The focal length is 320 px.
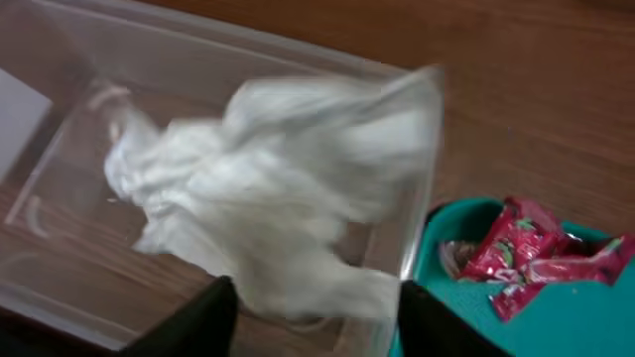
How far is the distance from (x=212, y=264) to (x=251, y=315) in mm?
49

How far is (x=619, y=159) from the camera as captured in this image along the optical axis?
272 mm

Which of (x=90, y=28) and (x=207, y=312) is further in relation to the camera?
(x=90, y=28)

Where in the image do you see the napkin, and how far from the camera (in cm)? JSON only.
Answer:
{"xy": [268, 198], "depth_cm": 24.0}

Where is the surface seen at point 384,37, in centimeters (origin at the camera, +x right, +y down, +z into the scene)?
(6.6, -14.2, 32.1)

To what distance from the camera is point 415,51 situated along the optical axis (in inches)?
12.35

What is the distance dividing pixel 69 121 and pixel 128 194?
0.101m

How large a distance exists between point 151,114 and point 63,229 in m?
0.124

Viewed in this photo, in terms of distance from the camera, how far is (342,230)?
0.855ft

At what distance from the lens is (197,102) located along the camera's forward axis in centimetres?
29.3

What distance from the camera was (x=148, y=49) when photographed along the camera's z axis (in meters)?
0.243

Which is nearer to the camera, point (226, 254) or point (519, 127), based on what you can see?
point (226, 254)

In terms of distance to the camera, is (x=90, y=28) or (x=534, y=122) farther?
(x=534, y=122)

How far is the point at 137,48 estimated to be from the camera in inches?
9.69

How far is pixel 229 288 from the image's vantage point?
88mm

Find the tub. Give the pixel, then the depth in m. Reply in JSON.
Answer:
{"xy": [68, 228], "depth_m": 0.272}

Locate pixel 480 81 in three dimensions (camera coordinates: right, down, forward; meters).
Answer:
(0.152, -0.092, 0.300)

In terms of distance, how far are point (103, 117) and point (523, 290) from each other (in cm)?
38.9

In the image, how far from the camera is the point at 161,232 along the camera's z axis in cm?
26.1
